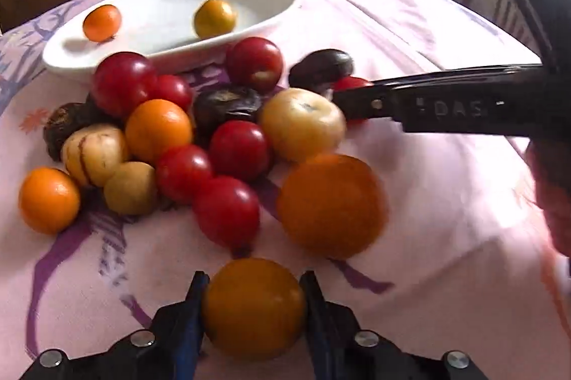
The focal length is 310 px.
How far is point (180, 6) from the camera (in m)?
0.312
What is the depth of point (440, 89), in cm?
8.9
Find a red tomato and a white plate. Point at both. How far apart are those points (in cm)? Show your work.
Red tomato: at (183, 169), depth: about 13.9 cm
White plate: at (157, 12), depth: about 30.4 cm
Gap in the image plane: about 22.6 cm
Depth gap = 30.4 - 13.9 = 16.5 cm
Distance = sqrt(gap in the image plane^2 + depth gap^2) = sqrt(22.6^2 + 16.5^2) = 28.0 cm
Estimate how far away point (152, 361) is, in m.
0.070
